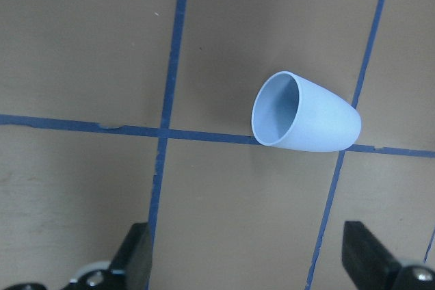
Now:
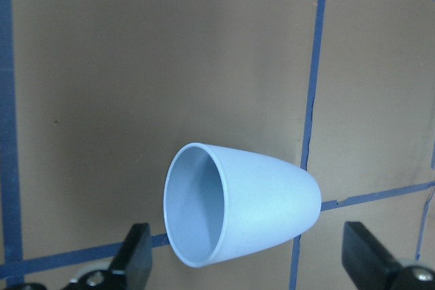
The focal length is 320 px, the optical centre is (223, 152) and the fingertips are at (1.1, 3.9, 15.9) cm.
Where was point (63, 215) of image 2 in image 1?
[194, 107]
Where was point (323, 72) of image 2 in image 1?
[377, 44]
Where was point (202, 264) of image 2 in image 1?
[272, 144]
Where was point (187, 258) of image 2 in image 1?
[262, 140]
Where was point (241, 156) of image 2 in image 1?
[314, 86]
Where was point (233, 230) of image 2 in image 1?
[299, 126]
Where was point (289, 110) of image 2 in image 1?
[348, 68]
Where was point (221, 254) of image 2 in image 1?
[288, 141]
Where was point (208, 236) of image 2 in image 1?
[278, 134]
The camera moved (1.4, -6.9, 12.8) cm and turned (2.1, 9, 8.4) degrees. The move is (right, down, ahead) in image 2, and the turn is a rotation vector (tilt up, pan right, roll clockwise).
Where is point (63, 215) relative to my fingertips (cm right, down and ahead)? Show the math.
In image 1: (194, 107)
Lens distortion: small
Without the rotation = (194, 107) rotated by (-2.1, -9, -8.4) degrees = (137, 126)
Disparity in y = 126 - 215 = -89 px
Pixels from centre = 126 - 152 = -26 px
Depth = (focal length * move down - pixels from centre * move ahead) / disparity = (320 * (-6.9) - (-26) * 12.8) / (-89) = (-2208 - (-332.8)) / (-89) = -1875.2 / (-89) = 21.1 cm
Right of the camera = (x - centre x) * depth / focal length = (63 - 223) * 21.1 / 320 = -10.6 cm
Down from the camera = (y - centre y) * depth / focal length = (215 - 152) * 21.1 / 320 = 4.2 cm
From the fingertips = (right, down, depth) - fingertips = (-10.6, 4.2, 21.1) - (1.1, 3.9, 15.9) = (-11.7, 0.3, 5.2) cm
Is that point where the fingertips would close? no
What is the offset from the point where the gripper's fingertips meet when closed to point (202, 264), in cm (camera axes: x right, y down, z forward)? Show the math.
In image 1: (272, 144)
Lens distortion: small
Without the rotation = (272, 144) rotated by (-2.1, -9, -8.4) degrees = (221, 152)
Disparity in y = 152 - 264 = -112 px
Pixels from centre = 152 - 152 = 0 px
Depth = (focal length * move down - pixels from centre * move ahead) / disparity = (320 * (-6.9) - 0 * 12.8) / (-112) = (-2208 - 0) / (-112) = -2208 / (-112) = 19.7 cm
Right of the camera = (x - centre x) * depth / focal length = (202 - 223) * 19.7 / 320 = -1.3 cm
Down from the camera = (y - centre y) * depth / focal length = (264 - 152) * 19.7 / 320 = 6.9 cm
From the fingertips = (right, down, depth) - fingertips = (-1.3, 6.9, 19.7) - (1.1, 3.9, 15.9) = (-2.4, 3.0, 3.8) cm
Is that point where the fingertips would close? no
